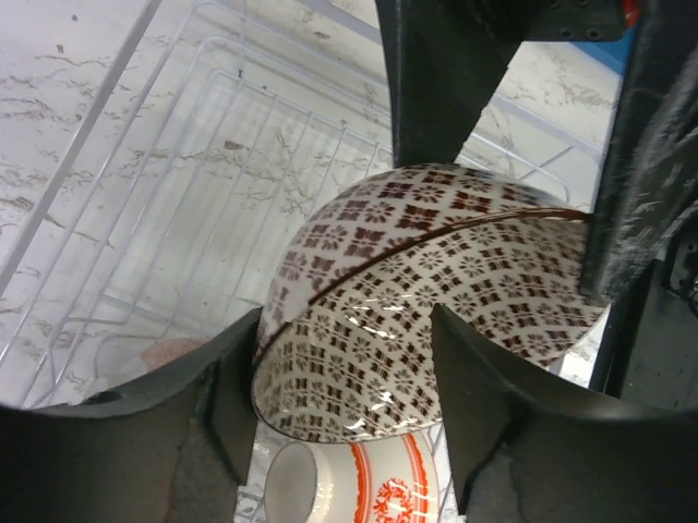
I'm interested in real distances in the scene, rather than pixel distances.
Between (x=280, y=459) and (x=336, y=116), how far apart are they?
0.270m

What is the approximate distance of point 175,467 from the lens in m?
0.068

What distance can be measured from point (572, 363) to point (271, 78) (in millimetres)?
373

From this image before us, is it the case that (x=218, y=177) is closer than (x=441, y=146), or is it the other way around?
(x=441, y=146)

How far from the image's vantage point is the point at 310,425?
15.1 centimetres

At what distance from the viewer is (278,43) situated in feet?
1.184

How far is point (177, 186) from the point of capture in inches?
13.00

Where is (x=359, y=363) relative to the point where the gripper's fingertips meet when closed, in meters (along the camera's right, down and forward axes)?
(0.003, 0.020, 0.017)

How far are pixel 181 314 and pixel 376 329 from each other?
0.687 ft

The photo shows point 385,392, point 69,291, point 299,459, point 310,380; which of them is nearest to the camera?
point 310,380

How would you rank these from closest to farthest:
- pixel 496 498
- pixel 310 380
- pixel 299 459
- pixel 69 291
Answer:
pixel 496 498, pixel 310 380, pixel 299 459, pixel 69 291

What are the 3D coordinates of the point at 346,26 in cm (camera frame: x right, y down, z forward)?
(-0.8, -21.0, 37.7)

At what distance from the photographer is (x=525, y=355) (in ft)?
0.538

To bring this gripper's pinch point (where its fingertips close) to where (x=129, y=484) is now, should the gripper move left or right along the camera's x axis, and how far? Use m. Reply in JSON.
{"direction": "left", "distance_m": 0.030}

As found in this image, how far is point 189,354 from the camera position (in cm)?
10.0

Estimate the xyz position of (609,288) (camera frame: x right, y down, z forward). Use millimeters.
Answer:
(62, 6, 104)

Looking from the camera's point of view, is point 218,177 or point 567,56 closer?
point 218,177

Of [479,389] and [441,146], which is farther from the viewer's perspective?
[441,146]

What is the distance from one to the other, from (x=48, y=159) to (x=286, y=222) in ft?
0.586

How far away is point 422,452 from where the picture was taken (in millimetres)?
242

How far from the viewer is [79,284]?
30.7 cm

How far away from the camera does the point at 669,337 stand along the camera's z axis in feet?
1.400

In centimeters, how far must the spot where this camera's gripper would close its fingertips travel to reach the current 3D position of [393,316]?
2.3

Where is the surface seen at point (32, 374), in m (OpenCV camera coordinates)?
(-0.225, 0.078, 0.295)

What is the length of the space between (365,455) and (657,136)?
0.672ft

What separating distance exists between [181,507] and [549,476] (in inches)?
2.42

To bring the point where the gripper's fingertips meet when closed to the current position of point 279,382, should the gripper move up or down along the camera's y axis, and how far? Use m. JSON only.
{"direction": "down", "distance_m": 0.019}
